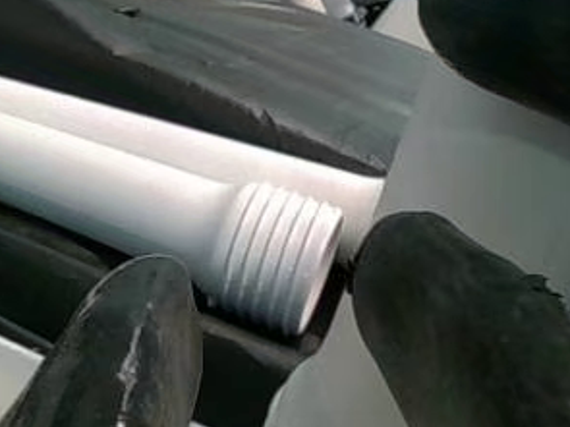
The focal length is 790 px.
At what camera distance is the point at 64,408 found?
0.066 meters

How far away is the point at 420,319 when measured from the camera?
0.276ft

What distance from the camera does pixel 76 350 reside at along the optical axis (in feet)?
0.242

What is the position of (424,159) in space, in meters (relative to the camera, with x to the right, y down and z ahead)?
(0.022, -0.009, 0.131)

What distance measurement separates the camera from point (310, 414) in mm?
147

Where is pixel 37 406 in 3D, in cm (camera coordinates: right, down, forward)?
(-2.1, 1.7, 6.7)

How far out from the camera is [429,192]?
0.425ft

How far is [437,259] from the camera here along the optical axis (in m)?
0.090

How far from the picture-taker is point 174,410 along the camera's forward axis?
75 millimetres

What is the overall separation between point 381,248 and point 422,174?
0.034 m

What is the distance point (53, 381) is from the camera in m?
0.070

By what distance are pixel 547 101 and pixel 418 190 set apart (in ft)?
0.094

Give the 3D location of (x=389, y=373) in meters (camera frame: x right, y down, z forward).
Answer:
(0.012, 0.018, 0.091)

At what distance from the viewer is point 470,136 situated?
0.410ft

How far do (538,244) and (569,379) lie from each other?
0.058 metres
